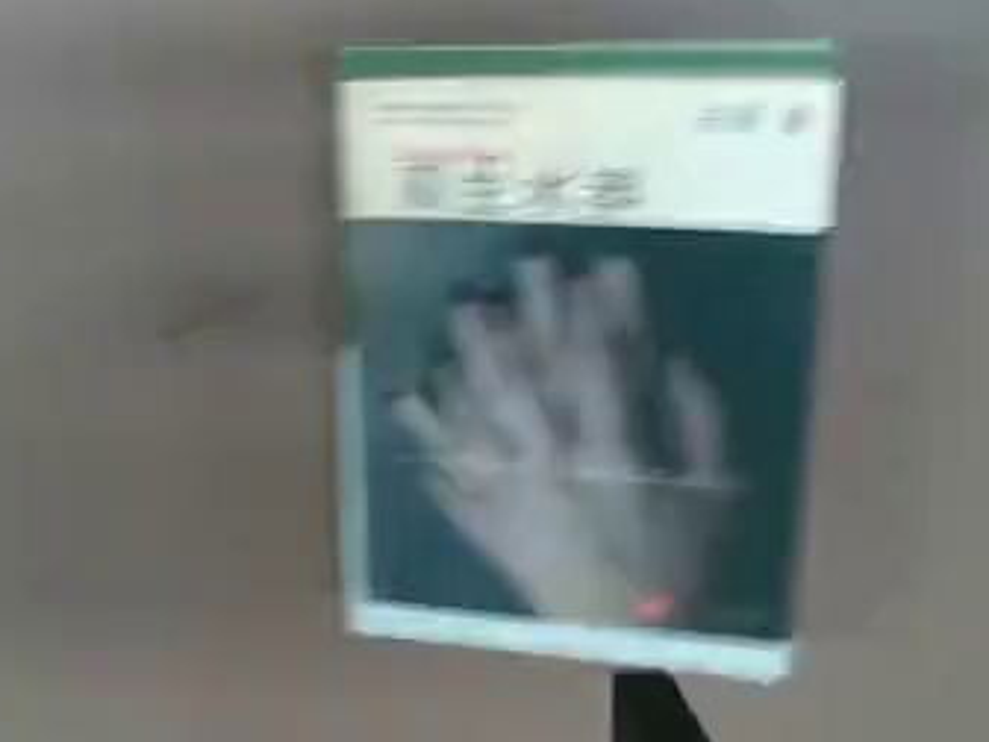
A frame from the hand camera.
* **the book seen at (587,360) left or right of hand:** right
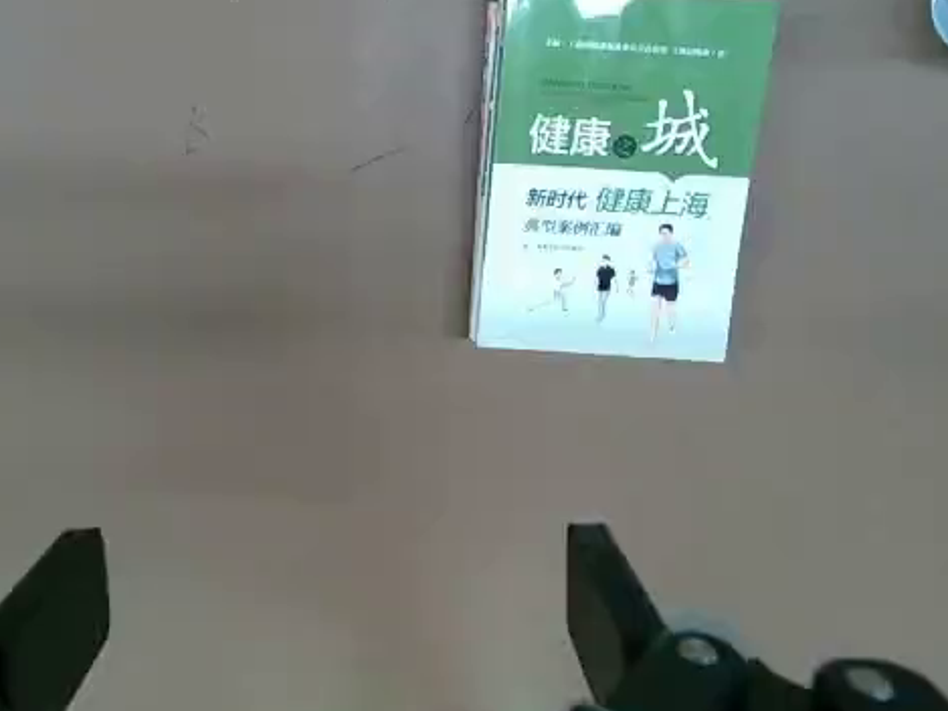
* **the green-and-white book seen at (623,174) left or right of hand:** right
